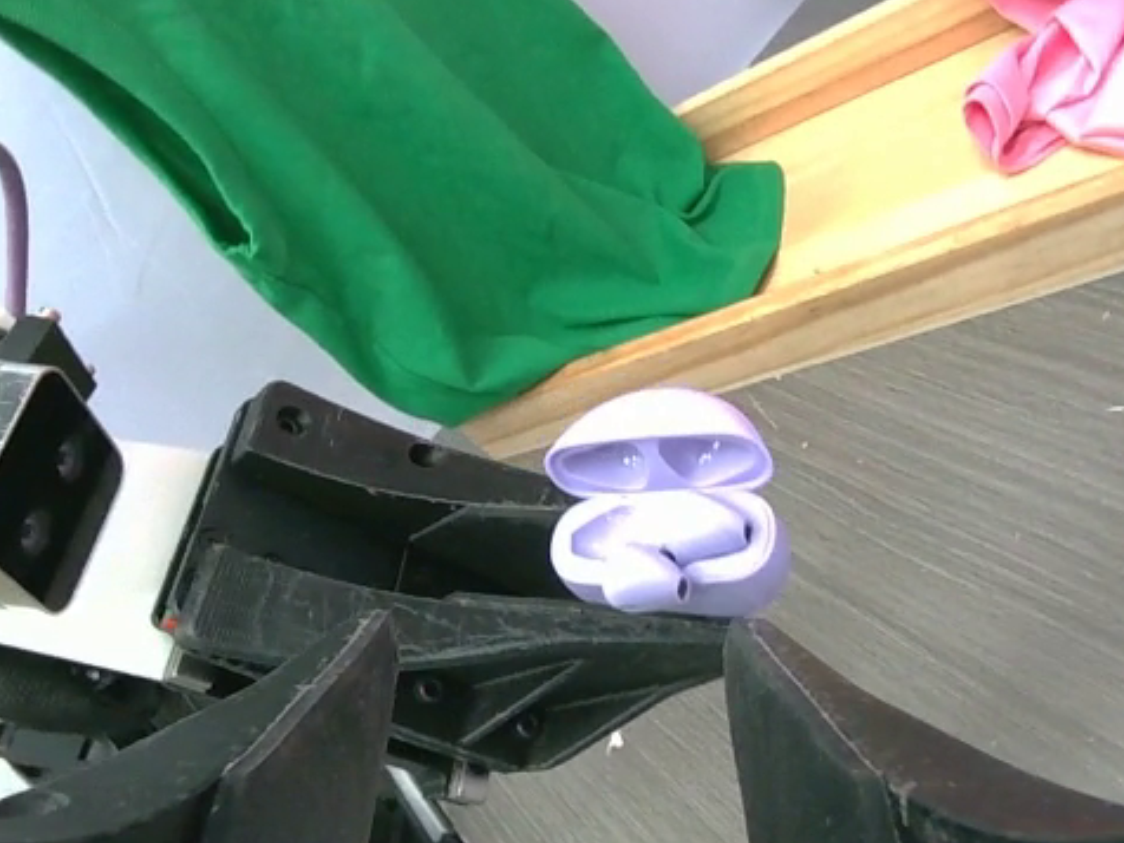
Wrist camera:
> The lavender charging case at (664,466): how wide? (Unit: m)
It measures about 0.041 metres.
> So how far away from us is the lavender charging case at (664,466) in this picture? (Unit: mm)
Maybe 188 millimetres.
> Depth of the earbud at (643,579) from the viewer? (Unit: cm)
Around 18.2 centimetres.
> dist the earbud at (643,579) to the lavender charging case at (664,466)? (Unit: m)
I get 0.024 metres.
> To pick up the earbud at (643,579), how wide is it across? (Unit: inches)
The earbud at (643,579): about 0.7 inches.
